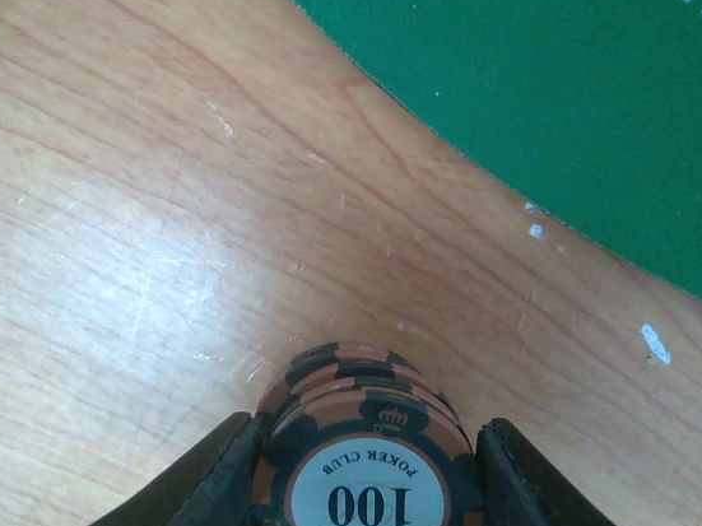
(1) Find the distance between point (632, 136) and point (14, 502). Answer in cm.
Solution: 15.2 cm.
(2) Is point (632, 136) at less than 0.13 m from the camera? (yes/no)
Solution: Yes.
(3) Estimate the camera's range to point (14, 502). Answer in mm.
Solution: 114 mm.
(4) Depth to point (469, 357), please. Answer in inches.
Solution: 4.0 in.
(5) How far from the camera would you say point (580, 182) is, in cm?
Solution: 9.3 cm.
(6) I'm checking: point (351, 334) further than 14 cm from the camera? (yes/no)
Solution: No.
